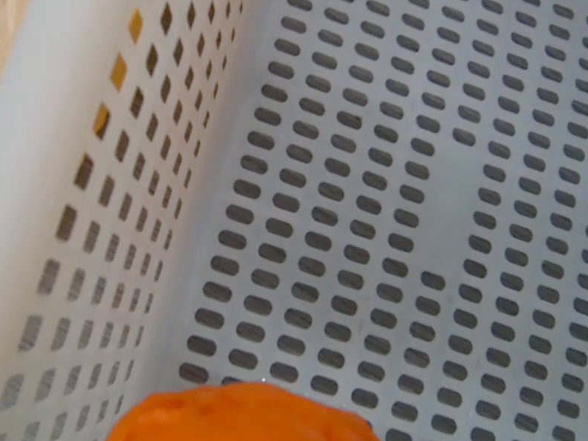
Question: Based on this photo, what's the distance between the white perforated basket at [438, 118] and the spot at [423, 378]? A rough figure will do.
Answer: 10 cm

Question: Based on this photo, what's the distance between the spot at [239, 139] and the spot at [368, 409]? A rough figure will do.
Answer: 11 cm

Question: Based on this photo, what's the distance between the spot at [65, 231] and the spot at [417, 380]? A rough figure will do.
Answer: 15 cm

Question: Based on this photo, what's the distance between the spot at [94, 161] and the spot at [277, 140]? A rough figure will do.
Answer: 10 cm

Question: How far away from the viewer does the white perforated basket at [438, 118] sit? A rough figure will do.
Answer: 21 cm

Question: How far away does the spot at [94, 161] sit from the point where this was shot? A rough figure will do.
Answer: 10 cm

